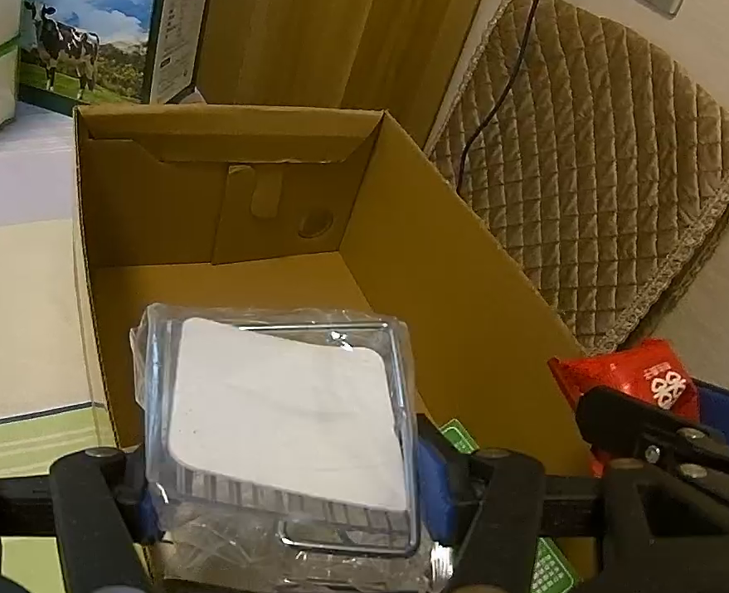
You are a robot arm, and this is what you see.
distance camera to the spot at pixel (624, 366) (mm): 191
the spot at pixel (167, 52) → the cardboard box near (462, 262) length (mm): 346
the cardboard box near (462, 262) distance to camera (mm): 363
depth to the spot at pixel (167, 52) (mm): 515
the spot at pixel (697, 248) depth (mm): 611
the spot at pixel (697, 187) depth from viewpoint (mm): 595
camera depth of the spot at pixel (214, 53) (mm): 702
the spot at pixel (592, 508) depth (mm): 94
